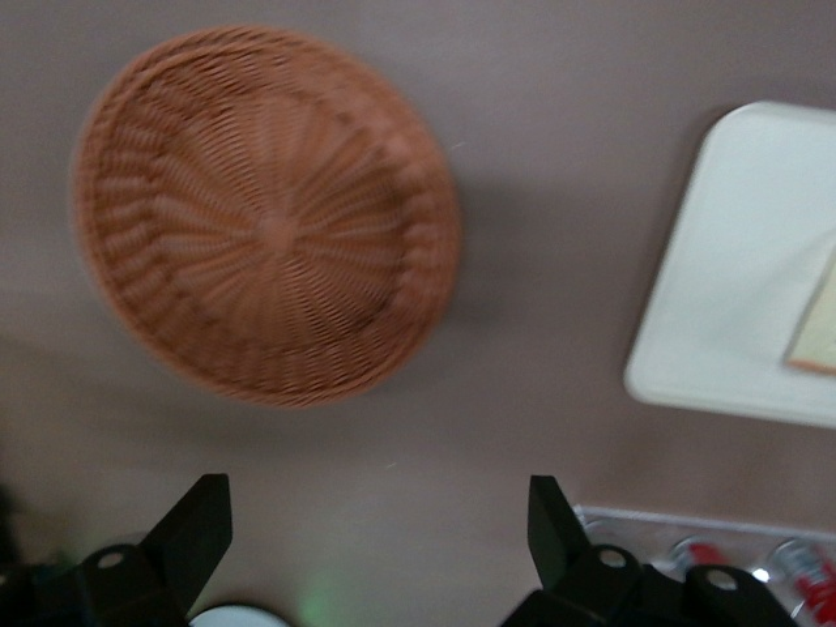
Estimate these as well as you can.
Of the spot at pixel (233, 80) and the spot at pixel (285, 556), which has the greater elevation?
spot at pixel (233, 80)
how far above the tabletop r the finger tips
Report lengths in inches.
11.8
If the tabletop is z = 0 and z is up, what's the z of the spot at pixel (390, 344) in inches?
1.7
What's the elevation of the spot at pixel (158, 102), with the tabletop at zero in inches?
1.4
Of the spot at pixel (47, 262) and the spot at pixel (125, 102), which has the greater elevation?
spot at pixel (125, 102)
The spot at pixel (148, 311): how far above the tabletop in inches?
1.7
